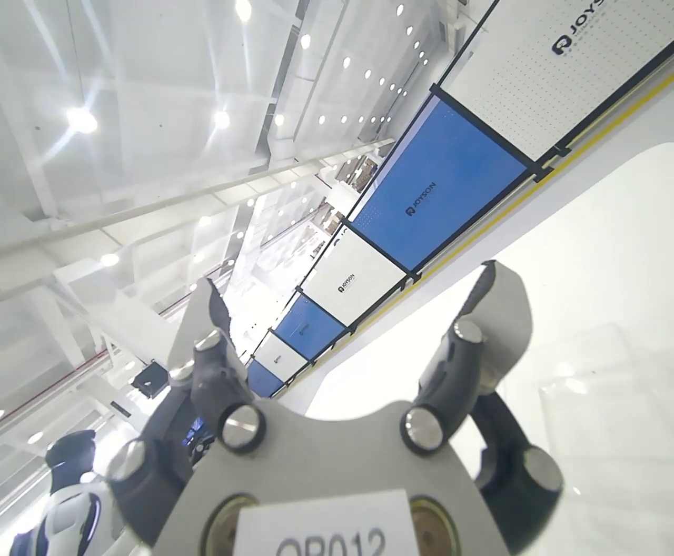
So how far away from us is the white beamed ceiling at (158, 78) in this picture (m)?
around 2.926 metres
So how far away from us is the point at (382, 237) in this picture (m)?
around 2.622 metres
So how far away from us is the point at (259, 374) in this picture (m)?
around 5.091 metres
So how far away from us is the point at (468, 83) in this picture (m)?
around 1.533 metres
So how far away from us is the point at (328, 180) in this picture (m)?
around 6.375 metres
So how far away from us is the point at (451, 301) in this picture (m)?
around 0.476 metres
